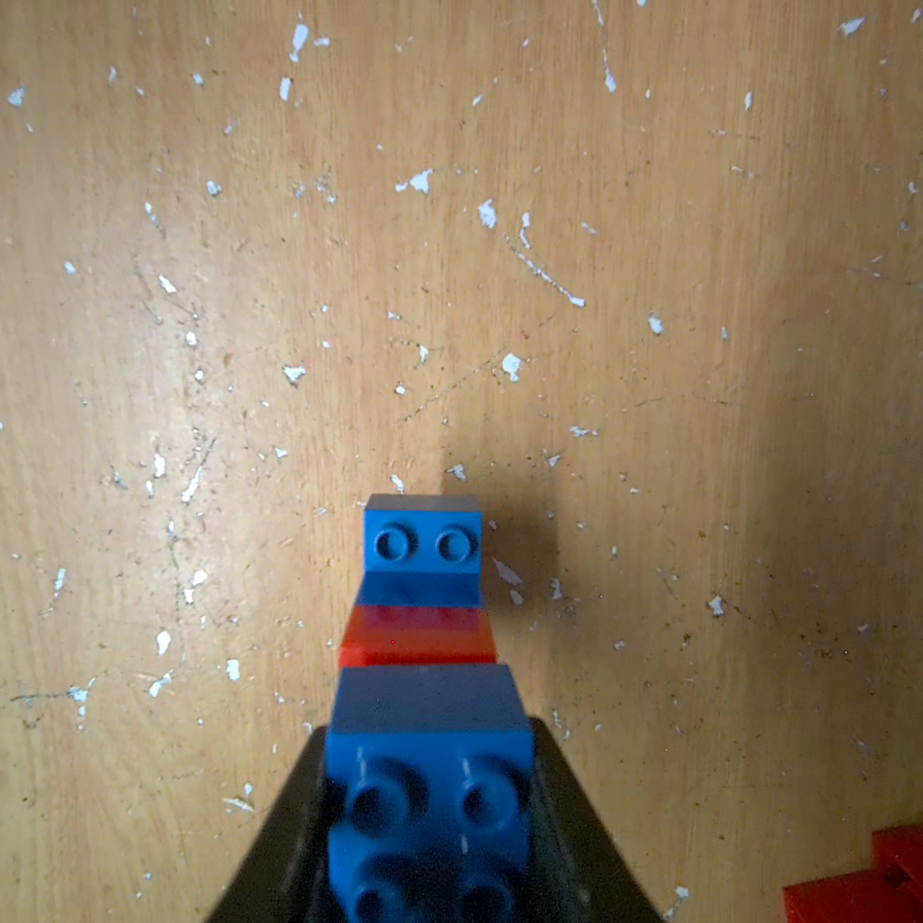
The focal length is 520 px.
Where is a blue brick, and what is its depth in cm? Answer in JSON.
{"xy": [430, 748], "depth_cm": 7.5}
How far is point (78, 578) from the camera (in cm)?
20.2
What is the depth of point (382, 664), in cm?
9.8
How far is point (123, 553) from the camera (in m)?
0.20
